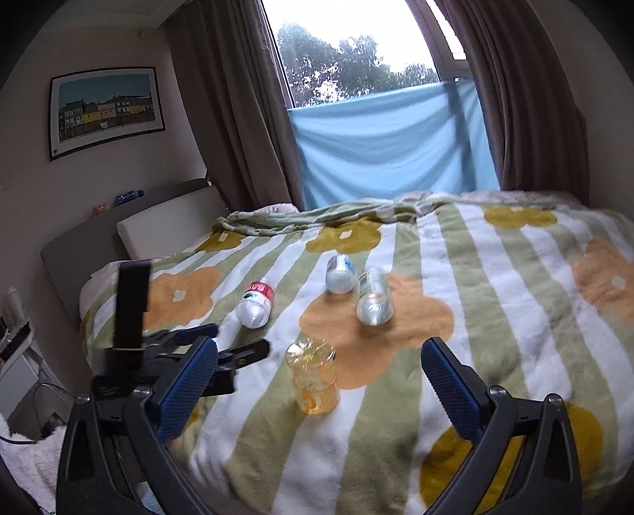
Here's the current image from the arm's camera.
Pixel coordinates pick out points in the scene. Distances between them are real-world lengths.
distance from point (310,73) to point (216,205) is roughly 92.6cm
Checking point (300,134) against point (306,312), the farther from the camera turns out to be point (300,134).
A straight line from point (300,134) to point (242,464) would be 135.6cm long.
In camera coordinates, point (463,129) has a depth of 91.9cm.
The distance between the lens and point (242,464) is 20.6cm.
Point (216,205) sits 126.2cm from the camera.
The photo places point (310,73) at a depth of 101.8cm.
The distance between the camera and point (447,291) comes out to 39.8cm.
